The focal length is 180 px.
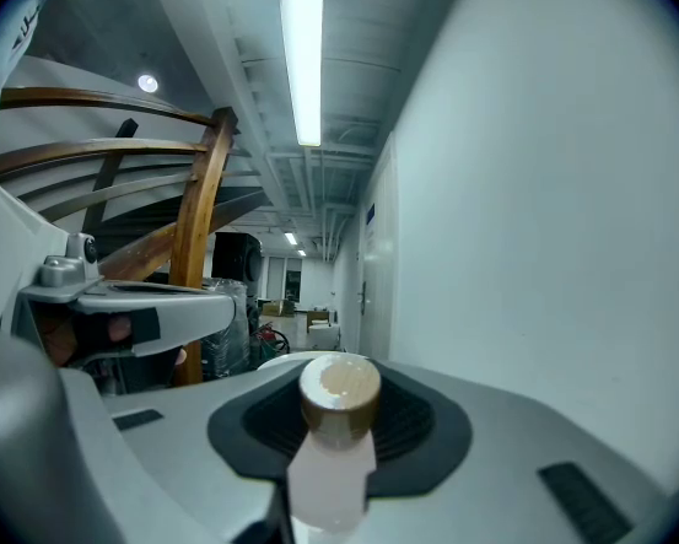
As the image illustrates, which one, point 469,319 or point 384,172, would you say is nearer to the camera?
point 469,319

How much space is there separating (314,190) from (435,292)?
2412mm

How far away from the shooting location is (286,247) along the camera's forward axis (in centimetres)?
379.2

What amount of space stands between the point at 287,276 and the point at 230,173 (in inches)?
128.88

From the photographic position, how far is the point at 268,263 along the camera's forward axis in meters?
4.157

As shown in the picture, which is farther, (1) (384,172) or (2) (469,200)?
(1) (384,172)

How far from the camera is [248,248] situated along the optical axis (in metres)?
2.185

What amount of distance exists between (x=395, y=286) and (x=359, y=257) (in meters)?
1.045

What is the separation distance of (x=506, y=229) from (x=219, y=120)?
5.283 ft

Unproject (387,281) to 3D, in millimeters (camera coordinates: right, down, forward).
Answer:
(289, 60, 1108)

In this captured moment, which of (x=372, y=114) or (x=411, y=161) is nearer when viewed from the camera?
(x=411, y=161)

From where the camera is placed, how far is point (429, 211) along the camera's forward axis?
2.167 ft

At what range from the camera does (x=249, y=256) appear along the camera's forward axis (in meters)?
2.224

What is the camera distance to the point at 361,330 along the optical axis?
1.755 metres

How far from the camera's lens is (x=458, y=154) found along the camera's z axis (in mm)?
465

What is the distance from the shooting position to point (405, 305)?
0.827 m

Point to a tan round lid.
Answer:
(338, 430)

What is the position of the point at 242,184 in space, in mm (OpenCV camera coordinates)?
(-1552, -1397, 2644)
